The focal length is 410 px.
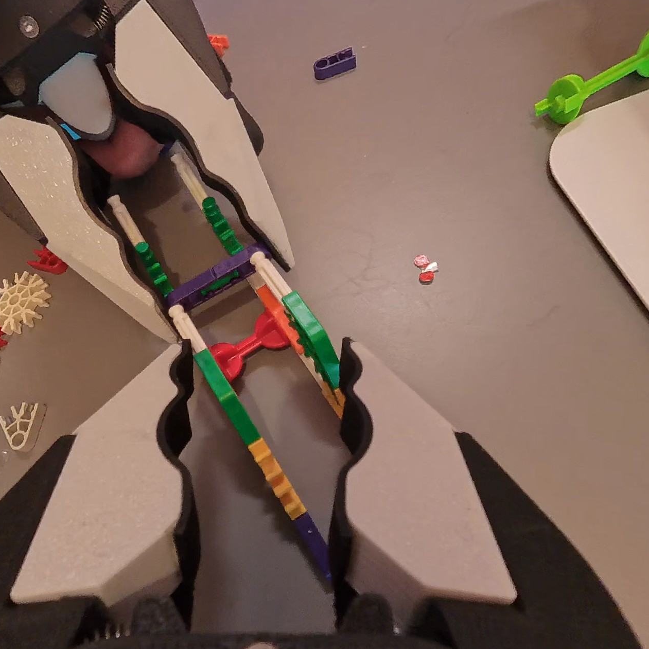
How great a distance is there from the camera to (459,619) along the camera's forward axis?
5.6 centimetres

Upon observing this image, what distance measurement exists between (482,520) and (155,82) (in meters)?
0.169

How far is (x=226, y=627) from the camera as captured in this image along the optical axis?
0.134 meters

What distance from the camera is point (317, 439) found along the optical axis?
166mm

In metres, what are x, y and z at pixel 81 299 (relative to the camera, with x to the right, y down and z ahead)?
(-0.134, -0.013, 0.215)

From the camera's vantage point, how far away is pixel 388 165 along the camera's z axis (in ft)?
0.757

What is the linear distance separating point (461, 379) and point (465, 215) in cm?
8.0

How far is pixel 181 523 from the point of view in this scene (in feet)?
0.211

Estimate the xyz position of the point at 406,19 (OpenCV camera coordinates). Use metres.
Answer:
(0.045, -0.174, 0.282)

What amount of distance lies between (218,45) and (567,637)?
34.0 centimetres

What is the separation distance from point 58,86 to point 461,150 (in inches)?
7.10

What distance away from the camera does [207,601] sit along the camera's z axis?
13.9cm

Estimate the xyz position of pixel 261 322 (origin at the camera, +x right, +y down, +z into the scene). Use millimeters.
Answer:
(-29, 1, 183)

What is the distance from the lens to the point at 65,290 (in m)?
0.220

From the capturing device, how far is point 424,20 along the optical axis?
0.279 meters

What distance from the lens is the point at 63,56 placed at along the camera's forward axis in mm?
154

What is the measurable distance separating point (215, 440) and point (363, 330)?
8.1cm
